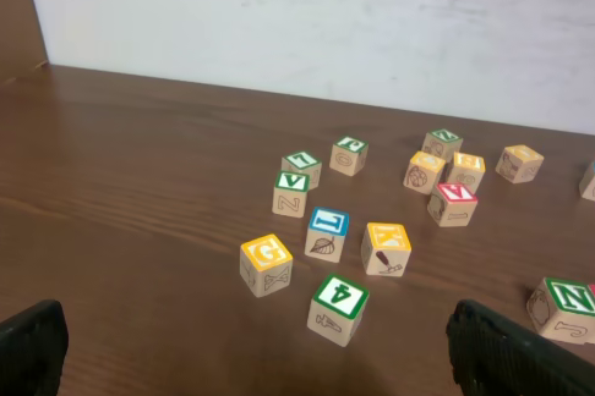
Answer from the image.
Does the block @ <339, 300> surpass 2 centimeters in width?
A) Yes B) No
A

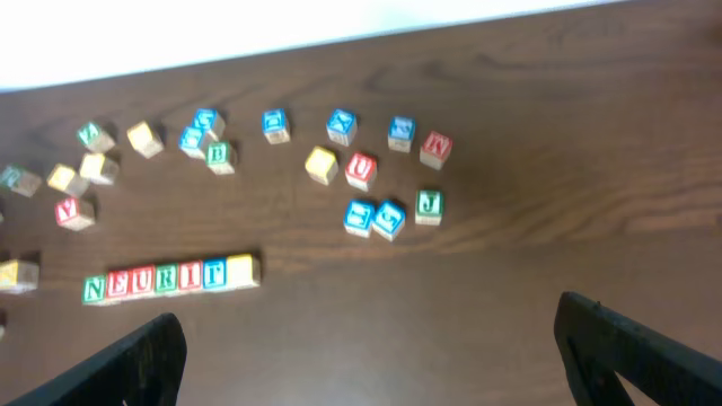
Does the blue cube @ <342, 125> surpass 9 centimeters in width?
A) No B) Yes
A

